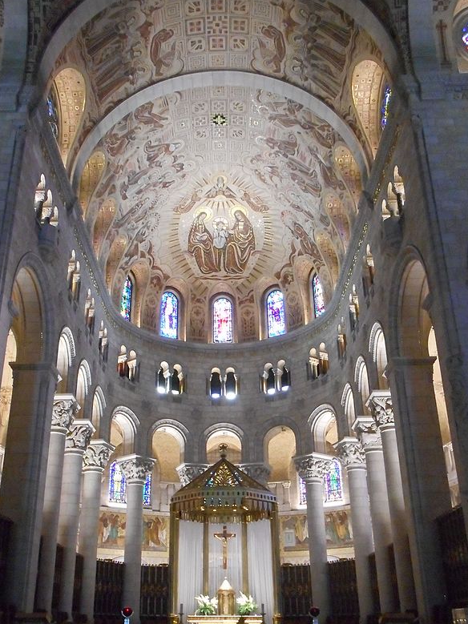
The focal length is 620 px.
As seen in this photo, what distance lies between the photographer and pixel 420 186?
15342 millimetres

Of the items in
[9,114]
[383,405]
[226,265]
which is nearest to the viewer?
[9,114]

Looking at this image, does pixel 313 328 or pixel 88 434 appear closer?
pixel 88 434

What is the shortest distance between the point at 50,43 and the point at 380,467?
16477 mm

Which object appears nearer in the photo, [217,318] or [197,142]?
[197,142]

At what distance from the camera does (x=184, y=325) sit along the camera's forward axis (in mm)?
30867

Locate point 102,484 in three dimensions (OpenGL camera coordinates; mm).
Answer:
(-6335, -8333, -29433)

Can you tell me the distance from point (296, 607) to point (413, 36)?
68.9ft

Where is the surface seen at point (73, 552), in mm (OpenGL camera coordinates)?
(-5175, -7745, -19447)

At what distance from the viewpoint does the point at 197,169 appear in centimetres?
2819

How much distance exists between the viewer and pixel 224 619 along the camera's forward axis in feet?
63.6

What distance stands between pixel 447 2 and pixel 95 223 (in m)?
14.2

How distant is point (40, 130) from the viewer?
1733cm

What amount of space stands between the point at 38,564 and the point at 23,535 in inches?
97.0

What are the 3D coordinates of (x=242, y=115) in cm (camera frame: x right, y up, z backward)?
(32, 787, -2560)

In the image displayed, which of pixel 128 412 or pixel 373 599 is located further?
pixel 128 412

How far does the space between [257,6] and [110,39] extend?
507 cm

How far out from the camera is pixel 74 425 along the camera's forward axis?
21521 mm

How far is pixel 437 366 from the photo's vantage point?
2350cm

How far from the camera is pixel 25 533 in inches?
578

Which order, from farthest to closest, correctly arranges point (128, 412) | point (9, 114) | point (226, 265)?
point (226, 265)
point (128, 412)
point (9, 114)

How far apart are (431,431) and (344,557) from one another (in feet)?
47.9

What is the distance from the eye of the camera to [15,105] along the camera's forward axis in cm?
1626
